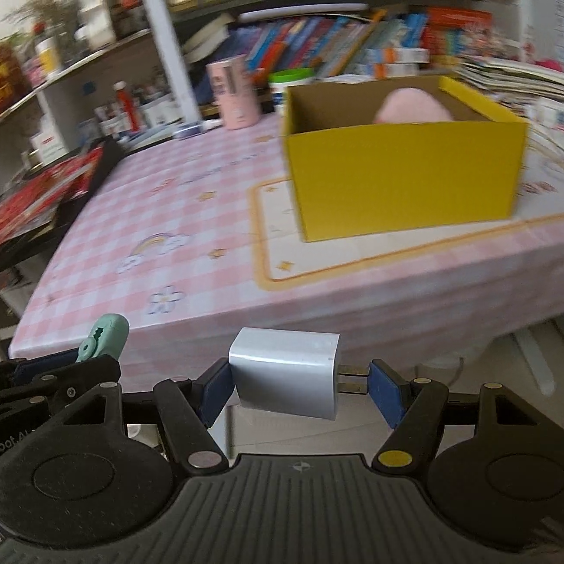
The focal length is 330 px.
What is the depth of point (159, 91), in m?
0.777
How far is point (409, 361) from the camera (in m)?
0.385
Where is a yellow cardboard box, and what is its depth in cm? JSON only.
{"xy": [402, 173], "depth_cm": 27.8}
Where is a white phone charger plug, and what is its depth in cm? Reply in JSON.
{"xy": [285, 377], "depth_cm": 12.8}
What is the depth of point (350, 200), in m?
0.302
